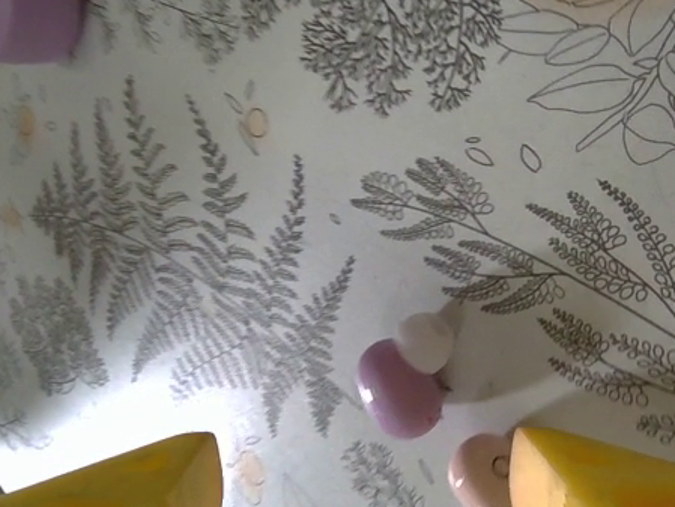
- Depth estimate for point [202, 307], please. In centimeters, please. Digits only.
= 17.7
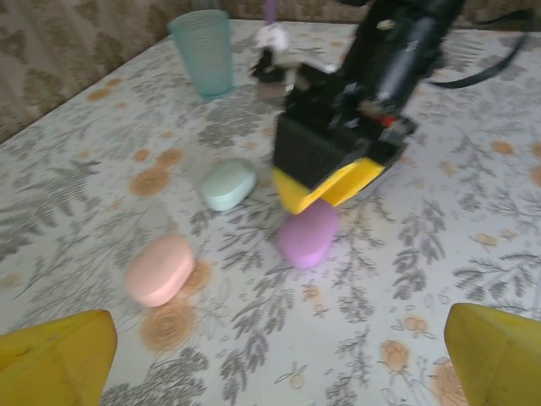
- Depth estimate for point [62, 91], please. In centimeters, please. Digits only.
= 53.3
